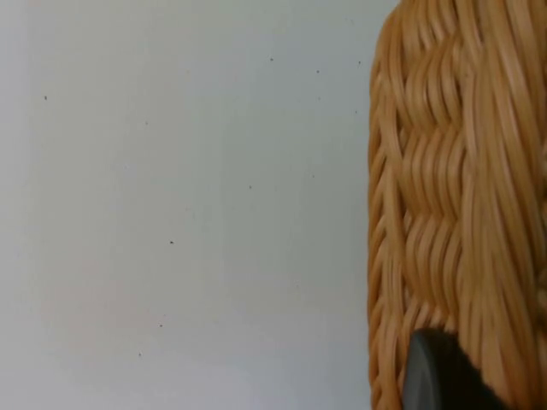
The z-distance from the camera to the spot at (102, 225) is 20.1cm.
The spot at (111, 394) is at a depth of 20.2cm.
The depth of the spot at (179, 245) is 21.5cm.
